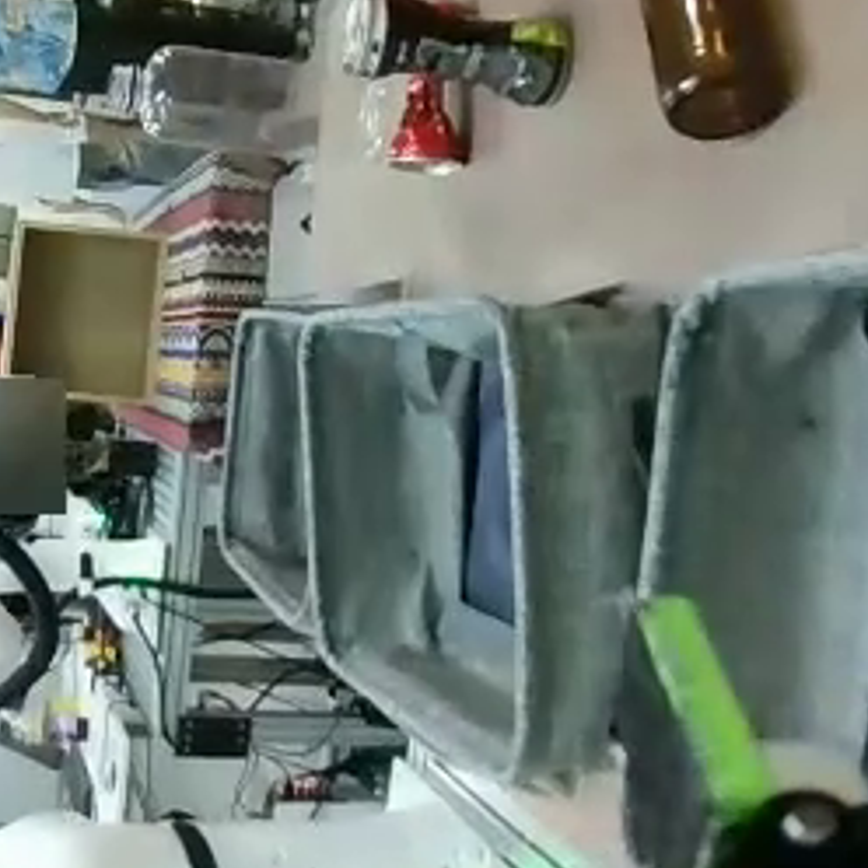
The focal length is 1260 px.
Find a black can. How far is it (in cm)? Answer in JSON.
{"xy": [456, 43], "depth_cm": 69.4}
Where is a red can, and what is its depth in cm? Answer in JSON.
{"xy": [418, 124], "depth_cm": 86.5}
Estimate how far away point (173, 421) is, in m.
2.491
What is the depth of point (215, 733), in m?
2.476
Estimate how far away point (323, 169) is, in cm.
121.6
